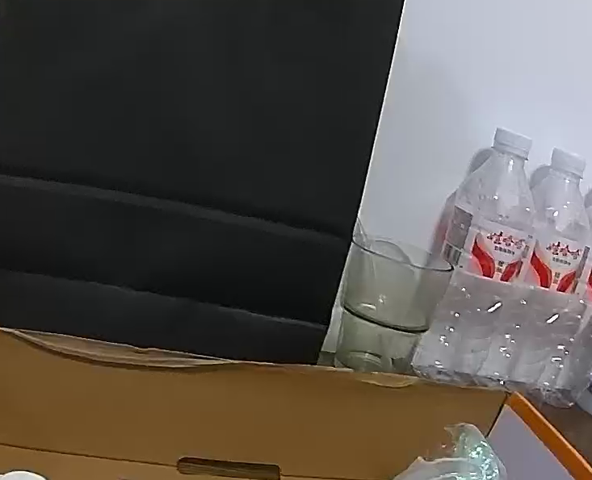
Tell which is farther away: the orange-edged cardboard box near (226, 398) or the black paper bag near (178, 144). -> The black paper bag
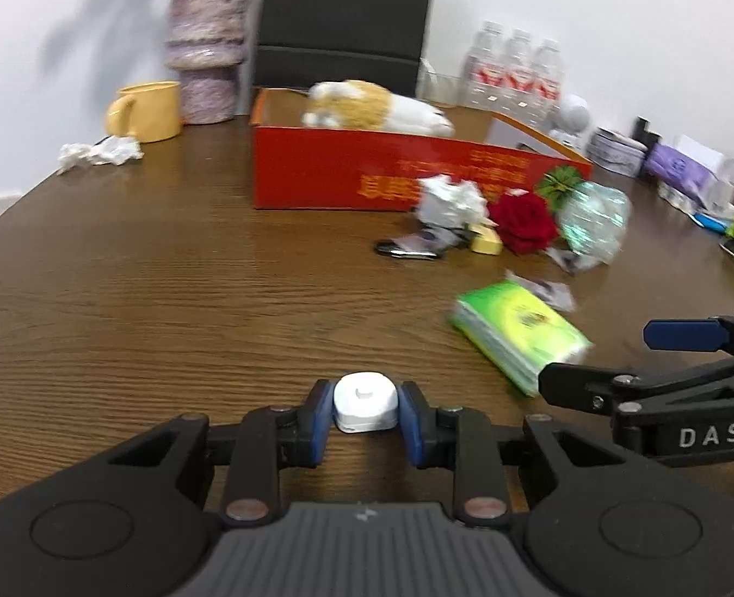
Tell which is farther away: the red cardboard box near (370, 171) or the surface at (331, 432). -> The red cardboard box near (370, 171)
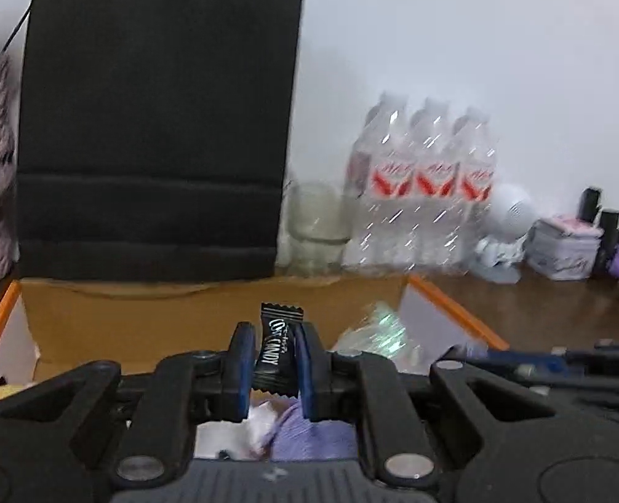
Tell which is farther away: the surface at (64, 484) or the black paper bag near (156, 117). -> The black paper bag near (156, 117)
